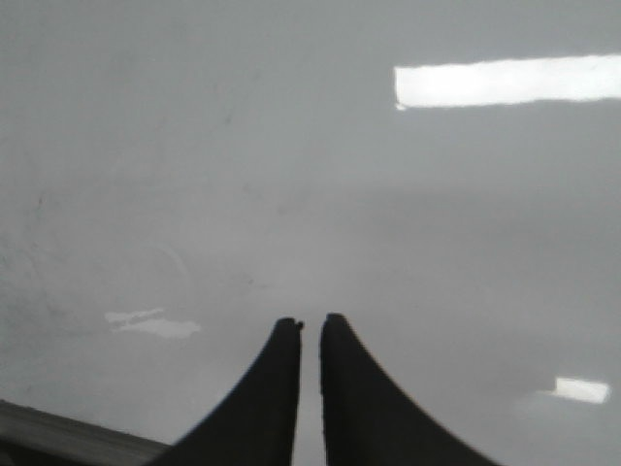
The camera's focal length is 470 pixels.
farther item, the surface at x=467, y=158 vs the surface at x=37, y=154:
the surface at x=37, y=154
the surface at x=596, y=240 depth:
21.1 centimeters
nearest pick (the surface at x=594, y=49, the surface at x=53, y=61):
the surface at x=594, y=49
